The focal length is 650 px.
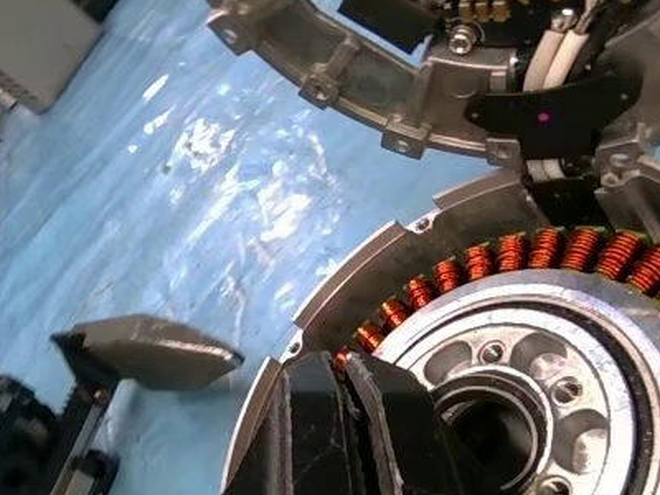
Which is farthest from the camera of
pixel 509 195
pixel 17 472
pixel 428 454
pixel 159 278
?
pixel 159 278

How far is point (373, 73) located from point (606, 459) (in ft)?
0.22

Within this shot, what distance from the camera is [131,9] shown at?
644 mm

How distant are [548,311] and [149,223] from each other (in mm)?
249

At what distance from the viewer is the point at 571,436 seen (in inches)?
3.43

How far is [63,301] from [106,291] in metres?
0.05

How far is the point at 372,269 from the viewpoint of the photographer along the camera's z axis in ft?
0.41

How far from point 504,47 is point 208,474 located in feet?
0.45

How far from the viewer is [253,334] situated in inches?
8.18

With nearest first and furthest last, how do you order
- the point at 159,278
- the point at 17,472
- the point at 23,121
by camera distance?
the point at 17,472 < the point at 159,278 < the point at 23,121

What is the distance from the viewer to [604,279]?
96mm

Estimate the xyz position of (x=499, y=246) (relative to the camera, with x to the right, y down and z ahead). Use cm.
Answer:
(2.9, 0.0, 11.5)

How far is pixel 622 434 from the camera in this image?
8.1 centimetres

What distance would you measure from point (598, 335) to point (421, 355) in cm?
2.7

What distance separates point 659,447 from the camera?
8.0 centimetres

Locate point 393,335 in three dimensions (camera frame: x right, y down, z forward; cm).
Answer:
(1.1, 1.5, 11.3)

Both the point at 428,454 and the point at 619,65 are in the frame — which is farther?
the point at 619,65

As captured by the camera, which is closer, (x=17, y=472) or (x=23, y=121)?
(x=17, y=472)

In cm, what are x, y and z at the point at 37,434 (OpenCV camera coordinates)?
(-9.2, 5.9, 19.3)

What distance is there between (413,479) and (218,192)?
0.23 metres

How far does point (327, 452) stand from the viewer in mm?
66

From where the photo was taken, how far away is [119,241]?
0.33 metres
